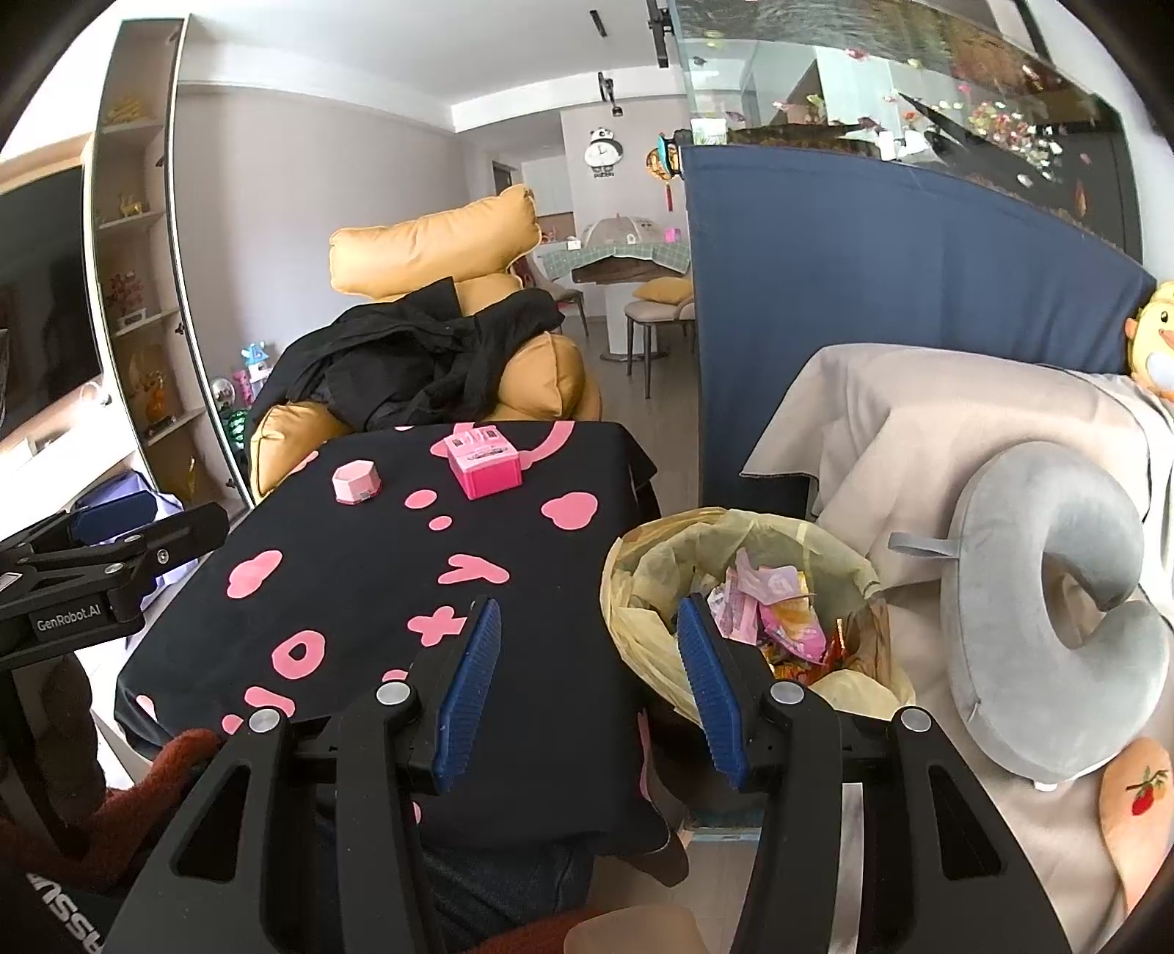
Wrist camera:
Please determine how far apart the yellow bag at pixel <670, 558> and the pink toy case at pixel <486, 465> are. -> 24.7 cm
Tell me if the pink toy case at pixel <486, 465> would slide into a 5 cm opening without touching the sides. Return a boolean. -> False
Tell me which of the yellow bag and the black garment at pixel <397, 362> sits nearer to the lens. -> The yellow bag
